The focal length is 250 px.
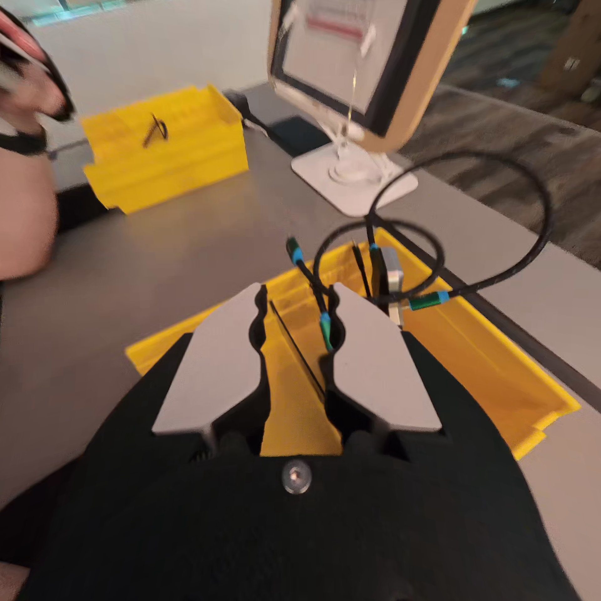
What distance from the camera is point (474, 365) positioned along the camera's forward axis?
0.760ft

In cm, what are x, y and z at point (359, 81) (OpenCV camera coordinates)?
(7.1, -26.4, 30.5)

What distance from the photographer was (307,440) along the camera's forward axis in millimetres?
262

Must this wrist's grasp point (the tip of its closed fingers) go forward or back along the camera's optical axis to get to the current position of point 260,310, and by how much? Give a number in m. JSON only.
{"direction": "back", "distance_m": 0.036}

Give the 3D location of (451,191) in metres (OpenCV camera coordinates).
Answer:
(0.271, -0.196, 0.454)

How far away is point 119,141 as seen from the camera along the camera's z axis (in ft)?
1.828

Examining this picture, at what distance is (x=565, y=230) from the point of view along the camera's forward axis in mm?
1301

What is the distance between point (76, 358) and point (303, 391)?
1.012 feet

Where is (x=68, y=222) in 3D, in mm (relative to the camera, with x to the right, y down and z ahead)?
(-445, -149, 483)

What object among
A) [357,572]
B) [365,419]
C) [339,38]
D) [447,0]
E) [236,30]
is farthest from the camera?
[236,30]

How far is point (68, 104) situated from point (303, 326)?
1.209 feet

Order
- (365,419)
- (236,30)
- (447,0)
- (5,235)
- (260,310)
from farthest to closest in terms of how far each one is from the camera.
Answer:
(236,30) > (5,235) > (447,0) > (260,310) > (365,419)

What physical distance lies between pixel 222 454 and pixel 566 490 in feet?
1.099

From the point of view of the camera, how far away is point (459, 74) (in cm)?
251.8

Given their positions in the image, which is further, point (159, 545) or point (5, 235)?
point (5, 235)

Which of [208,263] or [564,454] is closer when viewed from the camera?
[564,454]

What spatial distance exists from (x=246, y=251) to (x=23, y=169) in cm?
31.9

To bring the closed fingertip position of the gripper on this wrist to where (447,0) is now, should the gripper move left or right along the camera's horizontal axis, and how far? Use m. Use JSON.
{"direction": "right", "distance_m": 0.130}

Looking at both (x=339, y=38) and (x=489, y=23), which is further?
(x=489, y=23)

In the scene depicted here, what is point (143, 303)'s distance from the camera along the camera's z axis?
0.379 m

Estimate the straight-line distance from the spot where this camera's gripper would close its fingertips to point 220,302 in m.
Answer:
0.251

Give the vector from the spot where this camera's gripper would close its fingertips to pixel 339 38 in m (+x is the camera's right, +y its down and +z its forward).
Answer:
(0.050, -0.317, 0.167)

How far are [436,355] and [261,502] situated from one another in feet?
0.896

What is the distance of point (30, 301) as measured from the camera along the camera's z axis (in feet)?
1.309

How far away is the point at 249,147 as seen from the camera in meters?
0.599

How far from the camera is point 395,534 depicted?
4.3cm

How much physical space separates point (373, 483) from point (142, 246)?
512 mm
